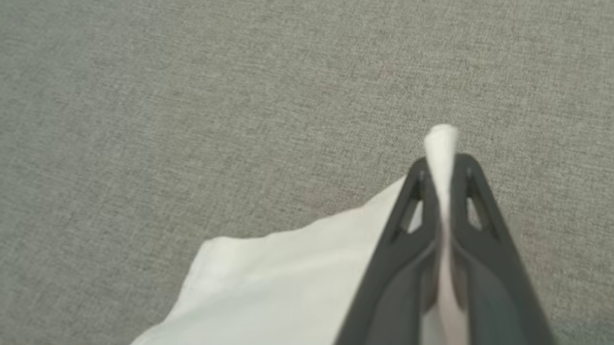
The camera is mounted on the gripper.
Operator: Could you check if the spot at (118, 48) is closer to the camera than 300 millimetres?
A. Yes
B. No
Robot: A
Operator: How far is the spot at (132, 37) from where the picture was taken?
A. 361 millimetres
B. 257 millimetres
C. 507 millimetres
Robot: B
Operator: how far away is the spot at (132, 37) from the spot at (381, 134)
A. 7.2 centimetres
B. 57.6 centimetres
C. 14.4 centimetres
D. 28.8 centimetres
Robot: C
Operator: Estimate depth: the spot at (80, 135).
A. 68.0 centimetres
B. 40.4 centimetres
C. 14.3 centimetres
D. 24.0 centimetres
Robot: D
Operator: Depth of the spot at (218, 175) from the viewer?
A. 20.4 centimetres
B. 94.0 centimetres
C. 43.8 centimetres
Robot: A
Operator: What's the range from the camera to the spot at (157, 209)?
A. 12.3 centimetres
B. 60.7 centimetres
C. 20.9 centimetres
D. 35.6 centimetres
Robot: C
